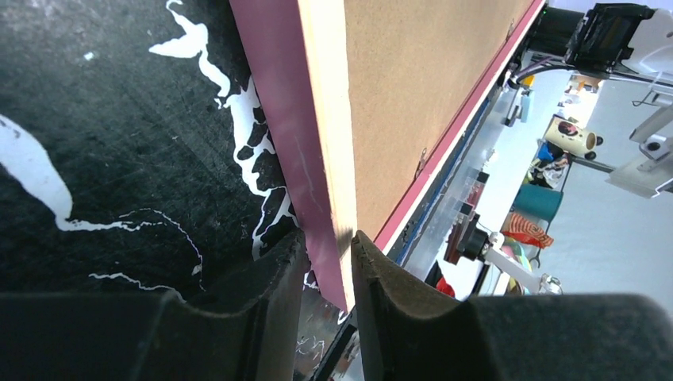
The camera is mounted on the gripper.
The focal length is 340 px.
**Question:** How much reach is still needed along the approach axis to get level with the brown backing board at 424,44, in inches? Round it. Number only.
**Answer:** 3

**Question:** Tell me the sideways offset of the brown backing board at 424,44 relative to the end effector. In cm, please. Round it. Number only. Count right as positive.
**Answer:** +5

